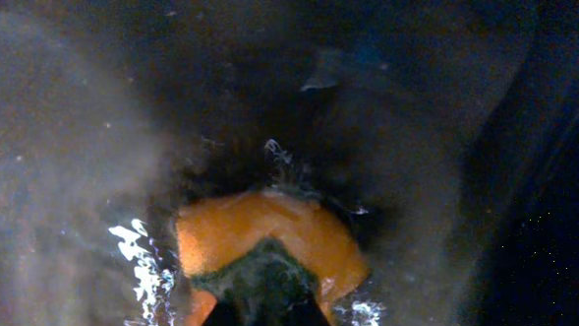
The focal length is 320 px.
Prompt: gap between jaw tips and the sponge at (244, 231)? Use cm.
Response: About 3 centimetres

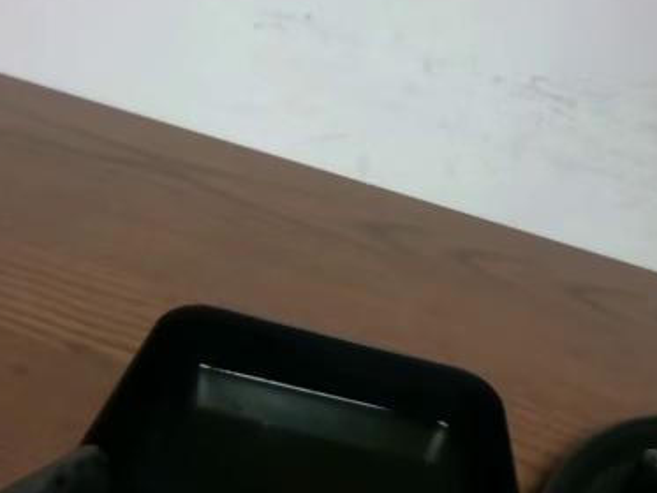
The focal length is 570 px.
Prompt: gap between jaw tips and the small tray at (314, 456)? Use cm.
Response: About 21 centimetres

